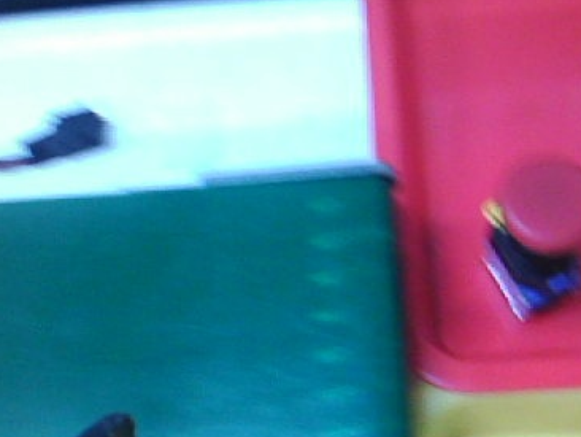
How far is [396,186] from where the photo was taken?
31.6 cm

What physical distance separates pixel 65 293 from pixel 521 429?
7.58 inches

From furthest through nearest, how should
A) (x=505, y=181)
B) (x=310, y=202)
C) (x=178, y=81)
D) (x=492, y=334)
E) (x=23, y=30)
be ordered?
(x=23, y=30), (x=178, y=81), (x=492, y=334), (x=310, y=202), (x=505, y=181)

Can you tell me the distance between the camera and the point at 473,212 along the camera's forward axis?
37.2 cm

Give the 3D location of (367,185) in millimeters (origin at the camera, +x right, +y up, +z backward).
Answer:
(31, 13, -310)

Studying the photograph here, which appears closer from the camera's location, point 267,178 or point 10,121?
point 267,178

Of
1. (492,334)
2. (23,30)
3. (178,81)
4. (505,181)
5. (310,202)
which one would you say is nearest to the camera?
(505,181)

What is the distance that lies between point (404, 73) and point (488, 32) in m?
0.057

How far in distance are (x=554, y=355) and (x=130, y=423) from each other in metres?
0.259

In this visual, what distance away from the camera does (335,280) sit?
29.5 cm

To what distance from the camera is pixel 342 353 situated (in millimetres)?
282

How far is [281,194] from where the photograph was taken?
1.031 ft

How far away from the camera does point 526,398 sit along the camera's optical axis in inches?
11.96

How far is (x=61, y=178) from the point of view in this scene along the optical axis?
42.2 cm

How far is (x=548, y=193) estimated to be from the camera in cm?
28.5

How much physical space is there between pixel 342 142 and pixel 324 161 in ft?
0.046

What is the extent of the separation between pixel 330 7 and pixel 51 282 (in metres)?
0.224

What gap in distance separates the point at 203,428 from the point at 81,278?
0.258 feet

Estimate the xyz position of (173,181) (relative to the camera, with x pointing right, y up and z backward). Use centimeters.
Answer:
(-5.9, 1.8, -41.0)

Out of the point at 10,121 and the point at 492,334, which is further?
the point at 10,121

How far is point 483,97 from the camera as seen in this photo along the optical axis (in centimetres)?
40.0

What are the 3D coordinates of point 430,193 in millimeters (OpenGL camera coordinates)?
(69, 13, -381)

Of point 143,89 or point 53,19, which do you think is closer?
point 143,89
